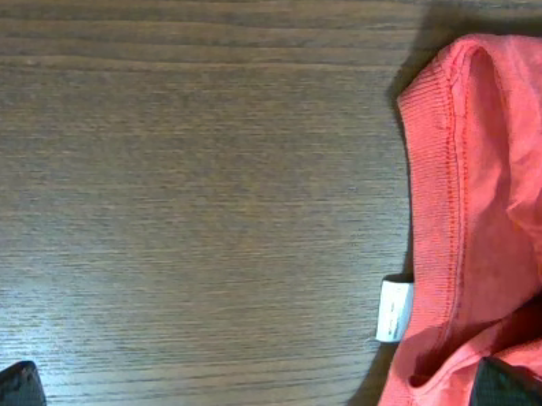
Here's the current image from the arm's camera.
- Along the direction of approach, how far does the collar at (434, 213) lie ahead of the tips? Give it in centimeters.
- Roughly 10.0 cm
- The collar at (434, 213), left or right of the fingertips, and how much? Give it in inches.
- Right by 2.9 in
